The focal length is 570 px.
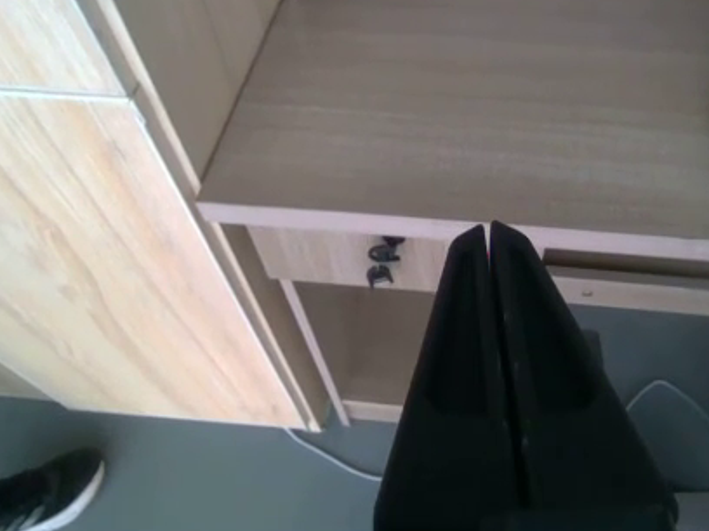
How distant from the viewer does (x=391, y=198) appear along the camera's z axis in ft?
1.709

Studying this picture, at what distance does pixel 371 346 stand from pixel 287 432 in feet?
0.834

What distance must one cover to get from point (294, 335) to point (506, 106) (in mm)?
460

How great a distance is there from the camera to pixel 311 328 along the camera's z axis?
2.677 ft

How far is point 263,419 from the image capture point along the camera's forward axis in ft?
3.471

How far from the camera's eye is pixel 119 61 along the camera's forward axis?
0.440m

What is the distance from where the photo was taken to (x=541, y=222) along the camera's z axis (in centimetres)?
48.8

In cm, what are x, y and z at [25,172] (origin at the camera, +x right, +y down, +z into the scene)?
(-29.3, -8.4, 55.4)

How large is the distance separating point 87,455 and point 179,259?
2.416 ft

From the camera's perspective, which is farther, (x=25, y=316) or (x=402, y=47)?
(x=25, y=316)

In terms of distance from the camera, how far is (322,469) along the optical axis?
44.67 inches

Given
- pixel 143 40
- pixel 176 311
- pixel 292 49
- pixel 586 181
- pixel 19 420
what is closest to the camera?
pixel 143 40

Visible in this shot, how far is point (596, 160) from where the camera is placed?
521mm

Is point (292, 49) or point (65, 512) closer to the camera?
point (292, 49)

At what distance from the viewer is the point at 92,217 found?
599 mm

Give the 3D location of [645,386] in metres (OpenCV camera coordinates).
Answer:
(0.613, 0.256, 1.128)

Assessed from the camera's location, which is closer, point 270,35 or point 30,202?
point 30,202

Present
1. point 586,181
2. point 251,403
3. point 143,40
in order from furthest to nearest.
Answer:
point 251,403 > point 586,181 > point 143,40

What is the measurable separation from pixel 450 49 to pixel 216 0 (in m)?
0.251

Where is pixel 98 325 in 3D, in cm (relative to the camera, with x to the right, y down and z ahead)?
(-33.9, 8.1, 81.3)

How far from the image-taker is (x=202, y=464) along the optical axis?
1174 millimetres

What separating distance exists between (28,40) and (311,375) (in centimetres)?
67.5

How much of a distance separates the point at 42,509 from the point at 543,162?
106.4 cm
